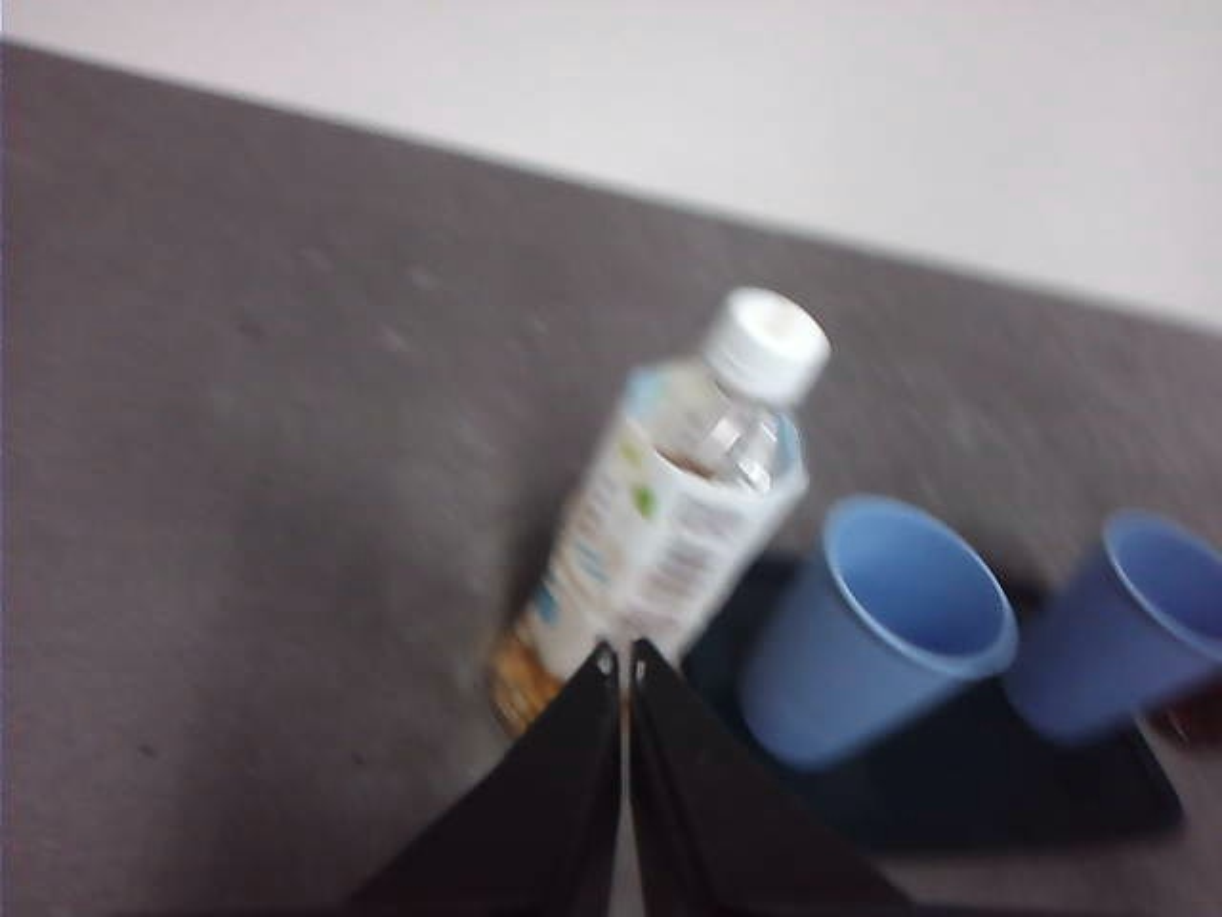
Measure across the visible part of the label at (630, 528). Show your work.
Real size ≈ 6.3 cm
Endpoints: (571, 500), (736, 580)
Size in pixels = √((736 - 571)² + (580 - 500)²) = 183 px
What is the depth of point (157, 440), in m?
0.40
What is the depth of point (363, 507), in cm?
41.5
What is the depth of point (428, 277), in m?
0.56
